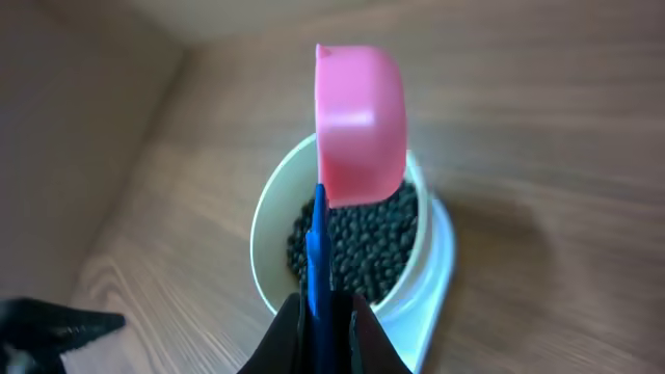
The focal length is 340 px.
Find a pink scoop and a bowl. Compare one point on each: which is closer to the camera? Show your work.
Pink scoop: at (358, 92), depth ~ 12.7 cm
Bowl: at (287, 192), depth ~ 33.4 cm
Depths: 12.7 < 33.4
Closer to the camera: pink scoop
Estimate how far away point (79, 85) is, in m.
0.742
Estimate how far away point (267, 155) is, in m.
0.516
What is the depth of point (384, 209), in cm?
29.5
